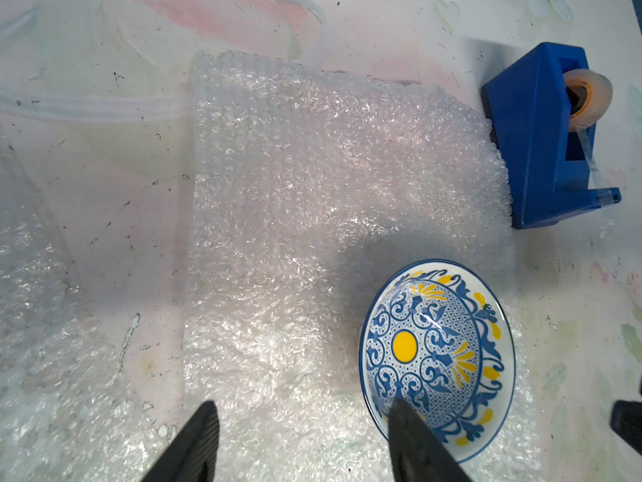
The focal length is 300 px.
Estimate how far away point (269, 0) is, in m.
0.26
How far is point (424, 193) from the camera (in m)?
0.28
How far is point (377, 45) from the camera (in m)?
0.29
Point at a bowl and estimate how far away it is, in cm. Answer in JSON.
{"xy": [436, 365], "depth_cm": 23.7}
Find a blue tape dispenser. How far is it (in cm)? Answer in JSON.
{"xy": [547, 134], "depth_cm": 27.3}
